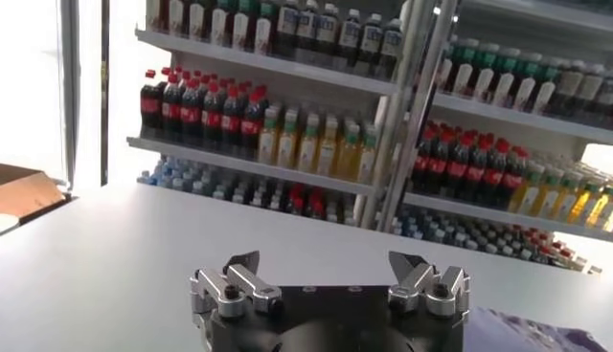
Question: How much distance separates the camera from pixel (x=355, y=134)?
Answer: ~1100 millimetres

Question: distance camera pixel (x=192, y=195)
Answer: ~597 millimetres

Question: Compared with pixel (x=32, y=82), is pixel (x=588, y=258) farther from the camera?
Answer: No

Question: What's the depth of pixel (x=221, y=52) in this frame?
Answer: ~1027 millimetres

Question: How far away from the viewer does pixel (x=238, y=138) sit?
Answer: ~1111 millimetres

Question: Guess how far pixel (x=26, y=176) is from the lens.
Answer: ~1759 millimetres

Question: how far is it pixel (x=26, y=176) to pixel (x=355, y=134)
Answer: ~1871 millimetres

